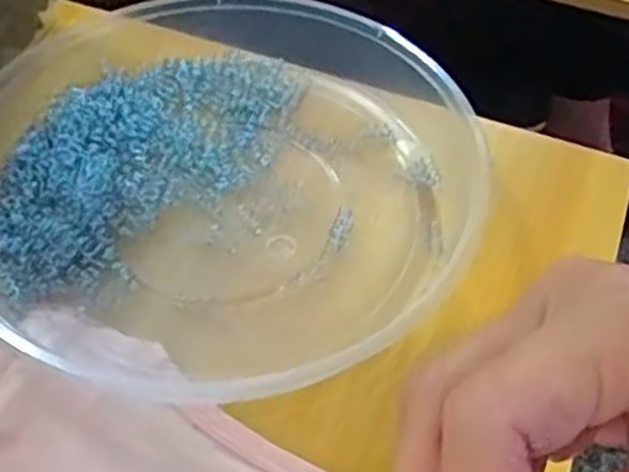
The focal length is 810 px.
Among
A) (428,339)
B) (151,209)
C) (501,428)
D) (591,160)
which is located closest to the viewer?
(501,428)

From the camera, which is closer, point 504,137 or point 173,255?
point 173,255

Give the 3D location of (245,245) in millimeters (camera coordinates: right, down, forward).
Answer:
(-31, 4, 370)

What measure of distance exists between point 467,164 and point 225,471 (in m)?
0.172

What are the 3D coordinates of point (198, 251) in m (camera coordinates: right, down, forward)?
(-0.052, 0.007, 0.369)

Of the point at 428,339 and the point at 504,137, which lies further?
the point at 504,137

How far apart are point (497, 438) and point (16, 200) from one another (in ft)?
0.915

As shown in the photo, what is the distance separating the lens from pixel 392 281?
356mm

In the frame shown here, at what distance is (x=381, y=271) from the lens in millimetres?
359

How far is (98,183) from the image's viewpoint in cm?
38.0

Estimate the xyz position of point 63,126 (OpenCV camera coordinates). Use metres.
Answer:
(-0.120, -0.052, 0.396)

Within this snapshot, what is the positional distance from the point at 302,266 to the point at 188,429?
87 mm

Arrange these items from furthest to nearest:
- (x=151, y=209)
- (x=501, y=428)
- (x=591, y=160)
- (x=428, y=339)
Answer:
1. (x=591, y=160)
2. (x=151, y=209)
3. (x=428, y=339)
4. (x=501, y=428)

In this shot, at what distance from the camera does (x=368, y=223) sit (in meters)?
0.373

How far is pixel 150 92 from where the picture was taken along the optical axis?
420 mm

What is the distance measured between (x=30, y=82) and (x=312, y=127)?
0.463 ft

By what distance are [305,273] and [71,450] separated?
0.119m

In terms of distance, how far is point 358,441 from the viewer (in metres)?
0.319

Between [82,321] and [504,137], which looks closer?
[82,321]

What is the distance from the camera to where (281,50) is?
45.1 cm

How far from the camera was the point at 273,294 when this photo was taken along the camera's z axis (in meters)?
0.355

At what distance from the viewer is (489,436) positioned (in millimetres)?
158
